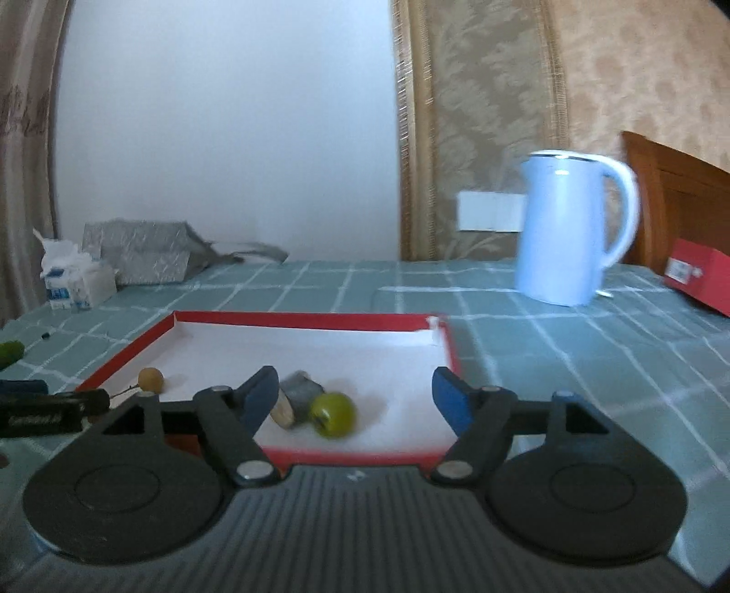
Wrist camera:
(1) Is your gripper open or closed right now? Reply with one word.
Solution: Open
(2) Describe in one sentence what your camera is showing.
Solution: My black gripper is in front of a white tray with a red rim holding a few small items, on a table with a checked cloth and a light blue jug.
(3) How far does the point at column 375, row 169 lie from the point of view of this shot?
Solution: Roughly 794 mm.
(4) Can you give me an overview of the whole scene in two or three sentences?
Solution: A table covered with a grey-green checked cloth holds a red-rimmed white tray with a round green item and other small things in it. A light blue jug and a red box are on the right, while a tissue pack and a grey bag are on the left. Behind the table are patterned wall panels, a plain pale surface and a curtain.
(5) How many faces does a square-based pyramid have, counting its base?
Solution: A square-based pyramid has five faces.
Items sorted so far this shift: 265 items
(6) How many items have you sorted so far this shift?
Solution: 265 items
